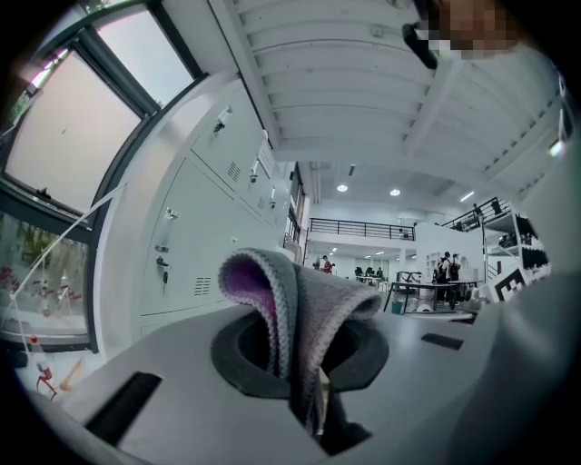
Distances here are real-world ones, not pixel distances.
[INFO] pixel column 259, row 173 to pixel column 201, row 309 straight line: 67.7 centimeters
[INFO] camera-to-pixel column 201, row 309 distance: 37.8 centimeters
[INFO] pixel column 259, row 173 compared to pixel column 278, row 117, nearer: pixel column 259, row 173
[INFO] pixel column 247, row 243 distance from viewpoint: 66.5 centimeters
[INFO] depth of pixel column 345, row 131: 151.1 centimeters
